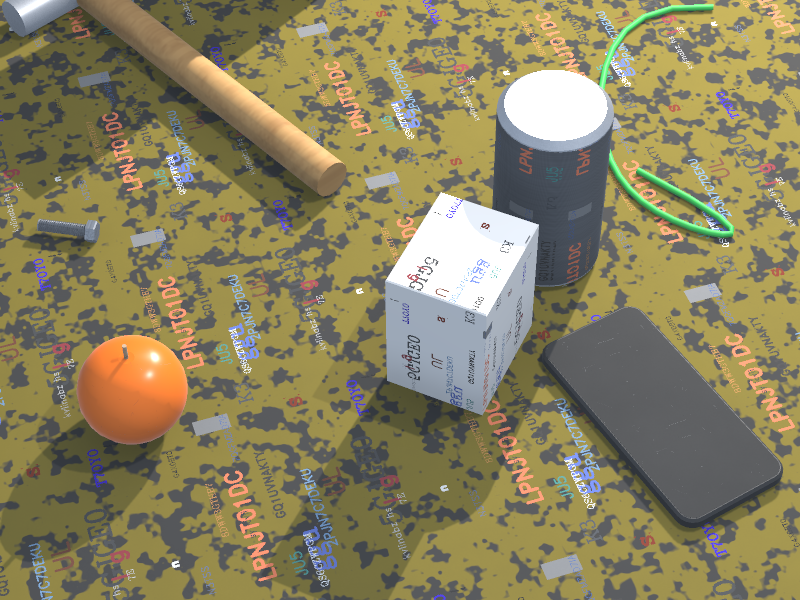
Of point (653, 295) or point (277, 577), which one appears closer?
point (277, 577)

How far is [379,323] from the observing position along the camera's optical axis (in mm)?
1105

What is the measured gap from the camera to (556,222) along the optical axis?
1075 mm

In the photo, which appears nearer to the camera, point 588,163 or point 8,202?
point 588,163

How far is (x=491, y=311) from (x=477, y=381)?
5.5 cm

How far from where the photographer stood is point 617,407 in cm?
105.3

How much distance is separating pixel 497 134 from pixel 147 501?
0.284 metres

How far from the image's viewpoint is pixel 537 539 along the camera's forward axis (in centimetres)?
100.5

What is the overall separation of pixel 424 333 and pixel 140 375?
0.157 metres

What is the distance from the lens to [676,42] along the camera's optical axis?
1266 mm

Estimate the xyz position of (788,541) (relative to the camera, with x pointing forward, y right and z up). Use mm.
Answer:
(1003, 209, -130)

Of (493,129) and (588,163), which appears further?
(493,129)

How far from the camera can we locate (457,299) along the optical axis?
100.0 cm

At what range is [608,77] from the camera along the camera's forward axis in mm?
1244

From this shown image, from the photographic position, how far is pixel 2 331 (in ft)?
3.618

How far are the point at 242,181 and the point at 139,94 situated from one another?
109 mm

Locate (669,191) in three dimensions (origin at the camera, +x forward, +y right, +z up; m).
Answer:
(1.173, 0.169, 0.068)

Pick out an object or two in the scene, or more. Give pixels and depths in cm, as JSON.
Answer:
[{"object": "can", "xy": [555, 167], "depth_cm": 104.1}, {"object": "bolt", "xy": [71, 228], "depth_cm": 114.5}]
